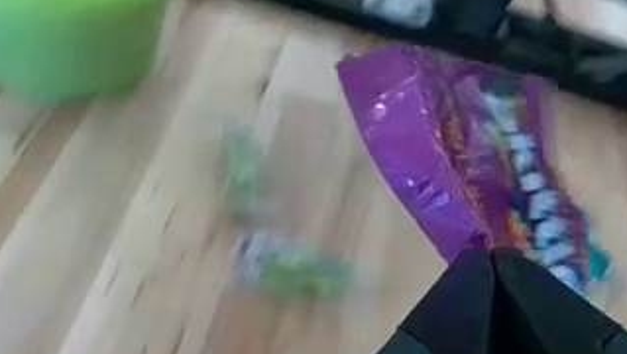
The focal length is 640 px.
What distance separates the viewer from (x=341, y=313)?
0.331 m

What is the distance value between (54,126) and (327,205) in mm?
153

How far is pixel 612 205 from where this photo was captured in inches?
16.46

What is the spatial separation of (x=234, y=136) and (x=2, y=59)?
0.122m

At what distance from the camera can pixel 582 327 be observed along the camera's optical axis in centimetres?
7.0

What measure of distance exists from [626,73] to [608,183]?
0.103 m

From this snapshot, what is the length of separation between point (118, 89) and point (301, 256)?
0.493 ft

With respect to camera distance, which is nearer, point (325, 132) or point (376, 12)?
point (325, 132)

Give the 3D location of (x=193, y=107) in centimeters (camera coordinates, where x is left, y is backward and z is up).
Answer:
(7.0, -40.4, 4.2)

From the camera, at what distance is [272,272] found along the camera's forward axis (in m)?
0.340

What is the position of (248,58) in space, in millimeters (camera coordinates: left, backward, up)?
(42, -444, 80)

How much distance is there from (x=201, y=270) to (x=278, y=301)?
1.62 inches

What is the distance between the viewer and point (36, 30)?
340 mm

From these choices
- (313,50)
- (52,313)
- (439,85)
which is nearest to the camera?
(439,85)

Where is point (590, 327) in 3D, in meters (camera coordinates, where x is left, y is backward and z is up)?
(-0.032, -0.070, -0.018)

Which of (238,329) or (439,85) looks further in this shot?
(238,329)

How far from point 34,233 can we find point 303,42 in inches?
8.69

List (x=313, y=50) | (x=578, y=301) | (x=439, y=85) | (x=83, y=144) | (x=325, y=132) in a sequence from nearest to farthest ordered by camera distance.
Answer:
(x=578, y=301) < (x=439, y=85) < (x=83, y=144) < (x=325, y=132) < (x=313, y=50)

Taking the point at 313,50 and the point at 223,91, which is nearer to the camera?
the point at 223,91

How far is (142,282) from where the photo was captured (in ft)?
1.067

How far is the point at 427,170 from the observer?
0.114 metres

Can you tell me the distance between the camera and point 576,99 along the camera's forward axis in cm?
49.2

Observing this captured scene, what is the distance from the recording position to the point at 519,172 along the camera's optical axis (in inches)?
5.11
